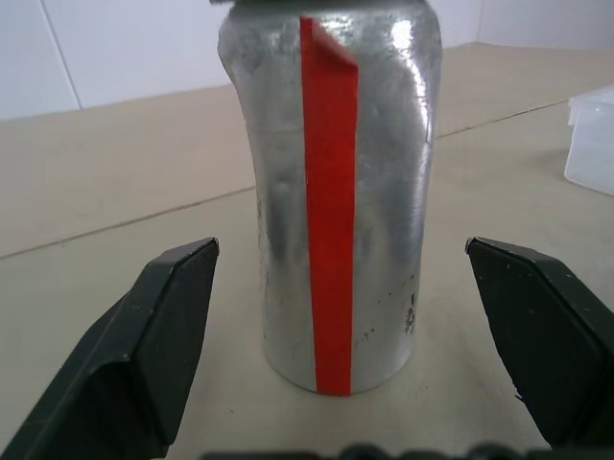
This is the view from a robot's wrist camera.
Relative to the camera, the jar near (330, 193) sits at a depth of 8 cm.
Along the camera's viewing axis, point (286, 437) is 11 cm out.
In the real scene, the jar near (330, 193) and point (497, 286) are separated by 5 cm, point to point.
Going straight from point (286, 437) to point (374, 389) covers 3 cm.
Going straight from point (278, 307) to point (401, 317) covers 4 cm.
